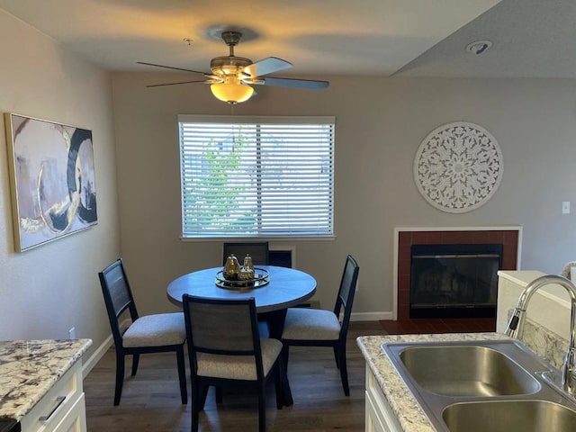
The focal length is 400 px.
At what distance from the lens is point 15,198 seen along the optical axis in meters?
2.18

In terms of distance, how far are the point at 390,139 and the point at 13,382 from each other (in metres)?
3.47

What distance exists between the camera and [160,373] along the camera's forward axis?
309 centimetres

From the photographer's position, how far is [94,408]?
266cm

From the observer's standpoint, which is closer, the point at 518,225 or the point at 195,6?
the point at 195,6

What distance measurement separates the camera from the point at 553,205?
162 inches

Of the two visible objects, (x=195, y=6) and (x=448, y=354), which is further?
(x=195, y=6)

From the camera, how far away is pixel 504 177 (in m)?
4.04

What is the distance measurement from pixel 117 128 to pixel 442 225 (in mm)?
3309

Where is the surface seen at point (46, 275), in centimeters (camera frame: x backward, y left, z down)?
(-255, 154, 38)

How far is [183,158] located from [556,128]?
3742 mm

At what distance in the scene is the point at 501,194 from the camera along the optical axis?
4.06 metres

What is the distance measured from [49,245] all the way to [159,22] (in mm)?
1556

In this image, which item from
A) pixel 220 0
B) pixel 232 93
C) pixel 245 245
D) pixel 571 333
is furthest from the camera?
pixel 245 245

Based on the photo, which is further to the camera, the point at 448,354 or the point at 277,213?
the point at 277,213

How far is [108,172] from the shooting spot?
3.58 metres

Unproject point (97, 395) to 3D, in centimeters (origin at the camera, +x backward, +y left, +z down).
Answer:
(-281, 134, 126)

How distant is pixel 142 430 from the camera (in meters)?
2.43

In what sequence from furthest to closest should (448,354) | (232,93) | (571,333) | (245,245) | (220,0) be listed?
(245,245) > (232,93) > (220,0) > (448,354) > (571,333)

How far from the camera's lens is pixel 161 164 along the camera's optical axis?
381 centimetres

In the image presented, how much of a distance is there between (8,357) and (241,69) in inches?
73.1

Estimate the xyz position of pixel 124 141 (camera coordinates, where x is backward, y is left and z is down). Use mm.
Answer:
(-3758, 1536, -698)

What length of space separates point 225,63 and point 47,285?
180cm
